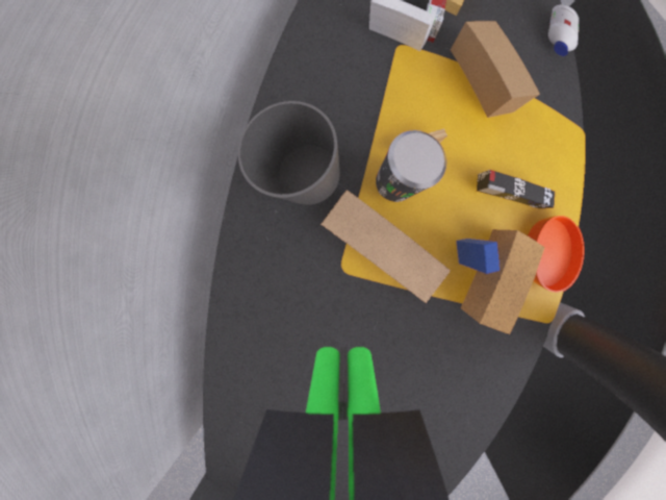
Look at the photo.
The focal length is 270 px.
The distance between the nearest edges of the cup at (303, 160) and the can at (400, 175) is 4.4 cm.
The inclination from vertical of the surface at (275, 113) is 2°.
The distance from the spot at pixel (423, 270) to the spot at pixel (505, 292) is 11.1 cm.
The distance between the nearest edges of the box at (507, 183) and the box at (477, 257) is 6.9 cm.
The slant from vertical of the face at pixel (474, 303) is 0°.
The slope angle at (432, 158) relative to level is 0°.
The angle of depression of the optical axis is 84°.
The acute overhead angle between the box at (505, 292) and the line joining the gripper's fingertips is 68°.
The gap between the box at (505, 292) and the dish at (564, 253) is 0.9 cm.
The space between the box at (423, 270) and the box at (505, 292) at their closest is 5.1 cm.
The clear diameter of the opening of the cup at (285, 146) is 8.8 cm.
